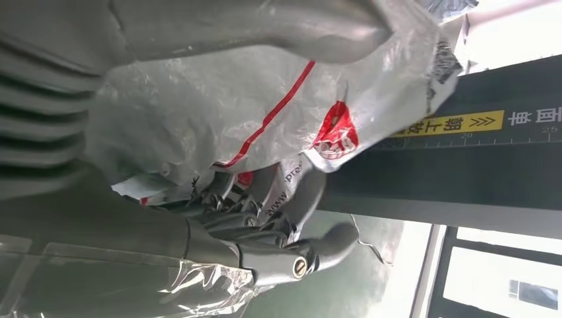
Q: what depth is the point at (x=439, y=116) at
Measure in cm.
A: 21.6cm.
